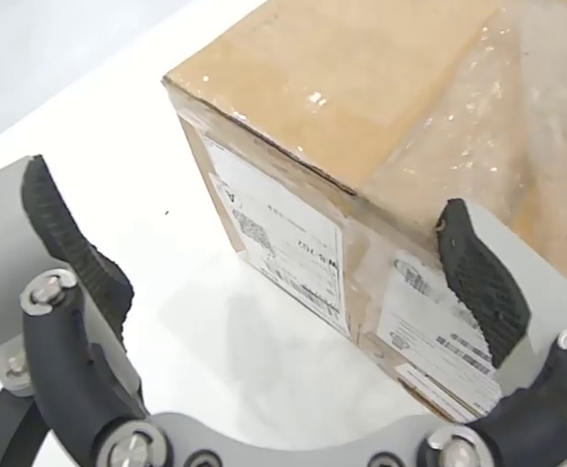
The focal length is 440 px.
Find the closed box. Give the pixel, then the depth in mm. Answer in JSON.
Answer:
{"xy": [364, 45], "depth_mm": 168}

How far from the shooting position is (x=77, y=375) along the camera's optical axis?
73mm

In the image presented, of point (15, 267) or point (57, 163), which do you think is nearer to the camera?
point (15, 267)

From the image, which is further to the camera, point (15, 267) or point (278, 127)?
point (278, 127)

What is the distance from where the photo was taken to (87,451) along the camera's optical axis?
0.217ft

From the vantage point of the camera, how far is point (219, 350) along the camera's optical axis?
28.0 cm

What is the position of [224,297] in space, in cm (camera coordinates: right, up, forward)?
(-3.8, -4.1, 29.5)

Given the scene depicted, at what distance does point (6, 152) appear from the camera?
37.4 cm

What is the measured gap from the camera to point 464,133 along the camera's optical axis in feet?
0.469

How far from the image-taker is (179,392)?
27.0cm

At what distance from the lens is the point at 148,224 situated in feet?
1.073

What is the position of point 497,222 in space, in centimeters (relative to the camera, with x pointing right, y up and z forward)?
(5.6, 0.3, 11.3)

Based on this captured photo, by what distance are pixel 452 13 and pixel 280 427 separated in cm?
23.0

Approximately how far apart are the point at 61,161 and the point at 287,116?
284 millimetres

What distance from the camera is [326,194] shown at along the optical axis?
0.470 feet

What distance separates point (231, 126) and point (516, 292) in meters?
0.106

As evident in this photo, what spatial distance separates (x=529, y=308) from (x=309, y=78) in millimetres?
110

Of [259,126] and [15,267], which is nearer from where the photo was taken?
[15,267]
